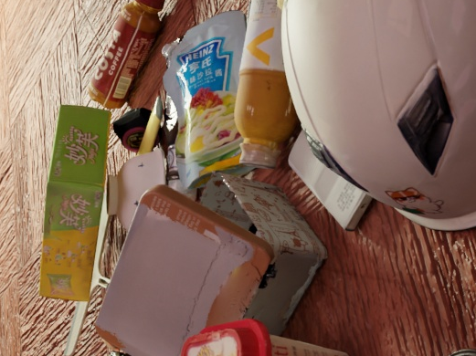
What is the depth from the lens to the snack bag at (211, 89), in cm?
92.8
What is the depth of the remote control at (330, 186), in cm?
77.0
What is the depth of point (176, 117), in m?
0.980
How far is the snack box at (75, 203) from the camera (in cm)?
108.8
